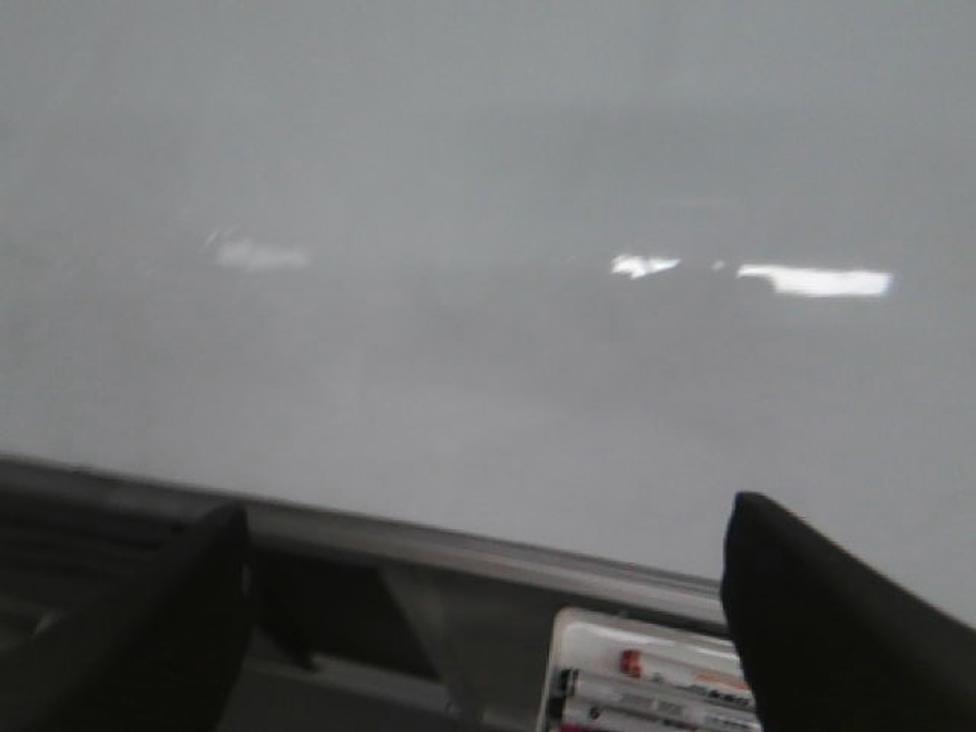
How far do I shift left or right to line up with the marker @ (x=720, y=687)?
3.8 in right
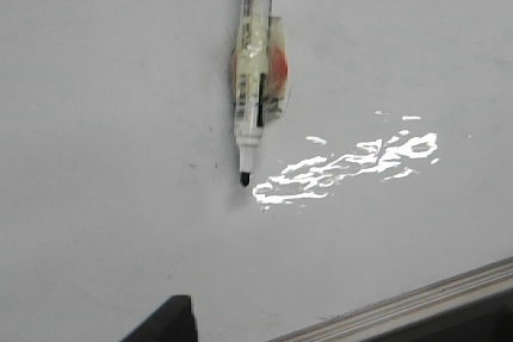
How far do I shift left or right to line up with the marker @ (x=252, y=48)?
1.7 in left
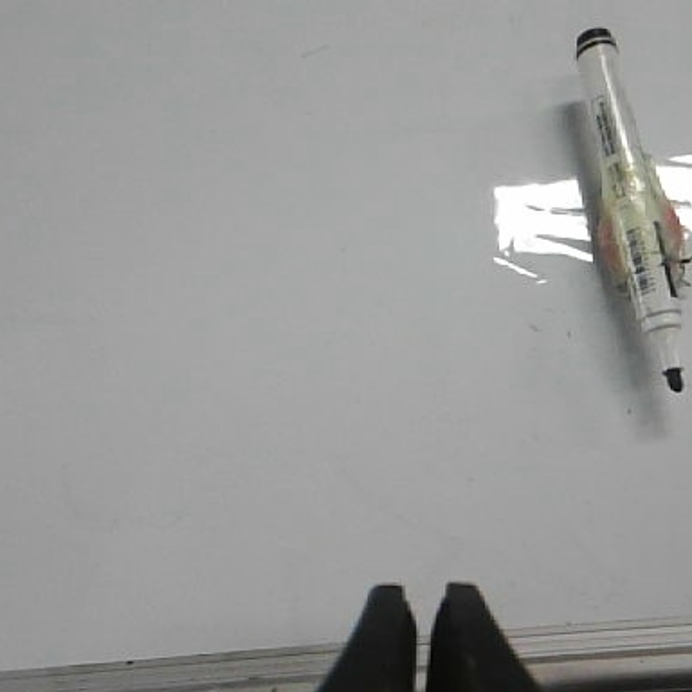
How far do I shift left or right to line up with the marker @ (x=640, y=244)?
3.0 in right
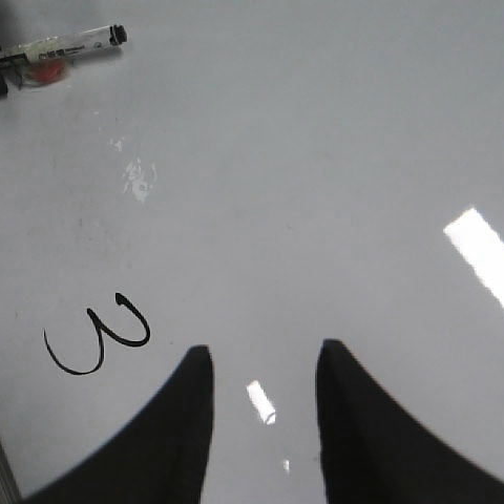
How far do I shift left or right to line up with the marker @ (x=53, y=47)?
6.7 in left
